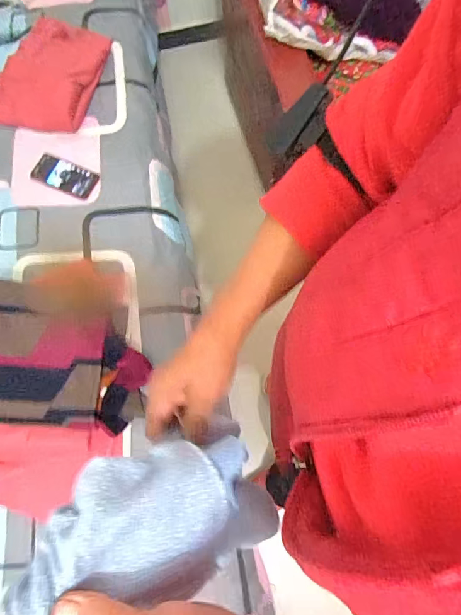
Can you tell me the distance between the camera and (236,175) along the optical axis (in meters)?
1.302

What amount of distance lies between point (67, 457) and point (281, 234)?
619 millimetres

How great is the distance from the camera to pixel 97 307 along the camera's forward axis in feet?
2.575

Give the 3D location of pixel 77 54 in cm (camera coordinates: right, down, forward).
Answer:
(-44.6, -73.7, 108.5)

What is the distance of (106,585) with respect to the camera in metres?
0.224

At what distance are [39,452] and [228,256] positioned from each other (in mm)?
927

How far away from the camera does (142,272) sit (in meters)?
0.851

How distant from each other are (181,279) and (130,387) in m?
0.266

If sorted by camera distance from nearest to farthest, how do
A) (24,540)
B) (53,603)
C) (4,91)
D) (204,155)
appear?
(53,603), (24,540), (4,91), (204,155)

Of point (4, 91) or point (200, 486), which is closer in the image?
point (200, 486)

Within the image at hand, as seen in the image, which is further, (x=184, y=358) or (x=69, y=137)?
(x=69, y=137)

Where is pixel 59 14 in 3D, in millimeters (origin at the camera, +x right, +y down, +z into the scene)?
(-484, -831, 1046)

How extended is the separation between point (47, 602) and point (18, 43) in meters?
1.325

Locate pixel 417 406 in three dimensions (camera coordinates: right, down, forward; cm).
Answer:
(6.7, 3.5, 14.8)

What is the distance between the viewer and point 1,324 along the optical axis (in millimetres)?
726

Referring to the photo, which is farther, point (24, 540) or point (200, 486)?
point (24, 540)

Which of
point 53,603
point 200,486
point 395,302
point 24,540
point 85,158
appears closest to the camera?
point 395,302

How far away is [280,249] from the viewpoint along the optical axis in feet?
1.106

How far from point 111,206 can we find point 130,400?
464mm

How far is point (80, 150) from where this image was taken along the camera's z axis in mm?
939

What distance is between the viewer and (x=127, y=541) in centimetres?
23.4

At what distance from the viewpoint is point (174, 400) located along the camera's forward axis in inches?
13.48

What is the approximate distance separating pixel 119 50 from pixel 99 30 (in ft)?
0.371
